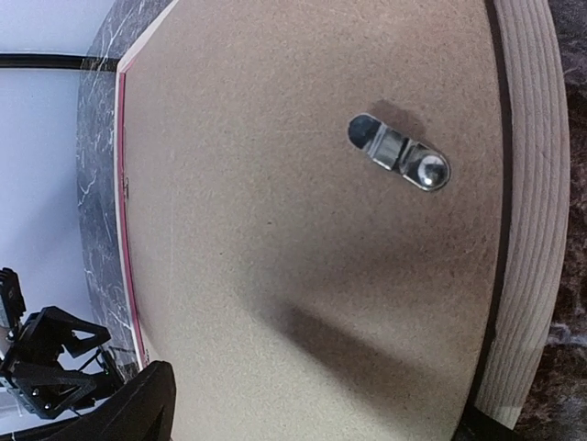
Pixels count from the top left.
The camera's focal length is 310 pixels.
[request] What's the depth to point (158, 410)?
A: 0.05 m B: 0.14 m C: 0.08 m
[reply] C
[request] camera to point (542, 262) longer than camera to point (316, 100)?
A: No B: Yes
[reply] A
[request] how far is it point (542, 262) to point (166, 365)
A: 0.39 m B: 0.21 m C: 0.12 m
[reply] C
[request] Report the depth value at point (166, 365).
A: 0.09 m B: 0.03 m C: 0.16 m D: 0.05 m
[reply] A
